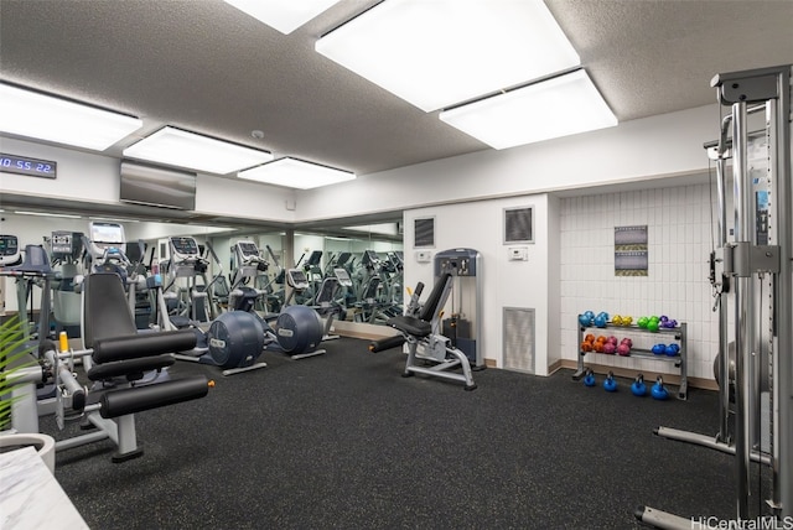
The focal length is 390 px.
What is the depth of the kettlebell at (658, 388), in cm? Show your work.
Endpoints: (660, 376), (660, 400)
Actual span ≈ 22.3 cm
Apparent span = 400 − 376 = 24 px
Depth = focal length × actual span / apparent span = 390 × 22.3 / 24 = 362.4 cm
